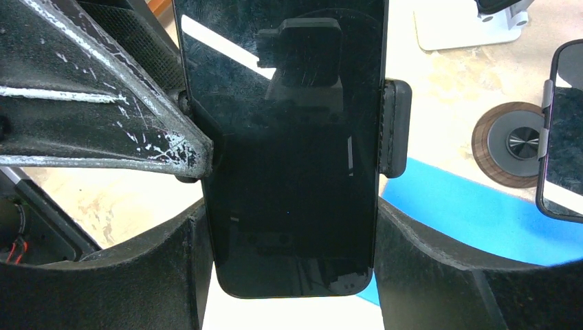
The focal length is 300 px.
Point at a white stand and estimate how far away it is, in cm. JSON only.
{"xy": [452, 27], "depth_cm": 33.7}
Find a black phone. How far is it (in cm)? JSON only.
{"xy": [284, 56], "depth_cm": 10.3}
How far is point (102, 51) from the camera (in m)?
0.086
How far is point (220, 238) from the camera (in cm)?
12.6
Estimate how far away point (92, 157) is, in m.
0.098
